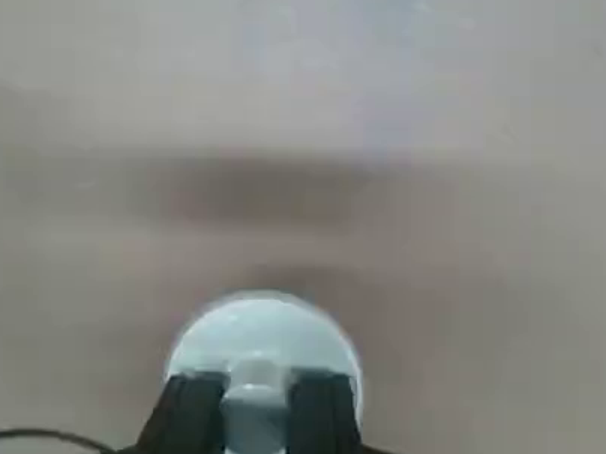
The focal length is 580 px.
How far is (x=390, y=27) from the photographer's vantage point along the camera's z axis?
0.243 m

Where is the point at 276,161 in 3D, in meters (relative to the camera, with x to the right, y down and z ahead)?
(-0.011, -0.029, 0.253)

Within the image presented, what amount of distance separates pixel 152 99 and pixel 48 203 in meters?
0.066

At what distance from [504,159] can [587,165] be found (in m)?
0.037

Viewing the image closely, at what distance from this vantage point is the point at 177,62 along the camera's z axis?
24.3 cm

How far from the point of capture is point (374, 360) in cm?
27.5

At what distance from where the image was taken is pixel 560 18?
0.244 m

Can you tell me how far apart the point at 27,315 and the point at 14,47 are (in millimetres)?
119

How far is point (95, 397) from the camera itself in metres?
0.274

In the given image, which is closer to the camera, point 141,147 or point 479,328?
point 141,147

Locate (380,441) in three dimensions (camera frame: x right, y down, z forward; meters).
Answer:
(0.038, 0.105, 0.284)

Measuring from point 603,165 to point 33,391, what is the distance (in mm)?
282

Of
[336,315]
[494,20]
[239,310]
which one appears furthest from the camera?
[336,315]

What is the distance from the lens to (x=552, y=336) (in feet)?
0.902

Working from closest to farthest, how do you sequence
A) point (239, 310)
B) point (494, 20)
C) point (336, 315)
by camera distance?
point (239, 310), point (494, 20), point (336, 315)

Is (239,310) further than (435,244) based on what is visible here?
No

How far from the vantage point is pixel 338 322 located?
27.0cm

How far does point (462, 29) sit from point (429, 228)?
87 millimetres

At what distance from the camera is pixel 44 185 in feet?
0.828

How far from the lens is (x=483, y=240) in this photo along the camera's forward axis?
26.4 centimetres

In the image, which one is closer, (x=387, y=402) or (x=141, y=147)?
(x=141, y=147)

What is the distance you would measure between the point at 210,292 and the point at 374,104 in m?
0.111

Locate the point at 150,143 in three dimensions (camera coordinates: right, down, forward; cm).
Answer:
(-6.6, -3.6, 25.0)
